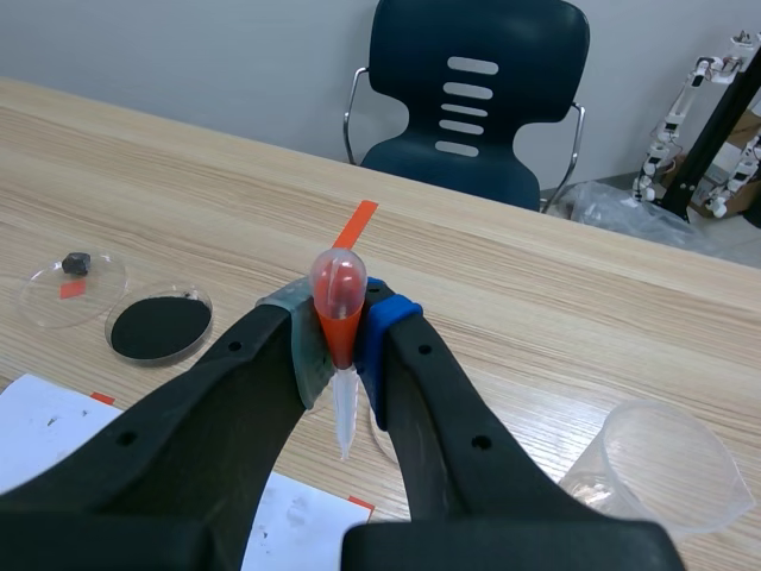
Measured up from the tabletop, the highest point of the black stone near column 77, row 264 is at 2.1 centimetres.
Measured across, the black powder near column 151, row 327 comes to 8.1 centimetres.
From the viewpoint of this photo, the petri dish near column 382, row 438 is 35.4 centimetres away.
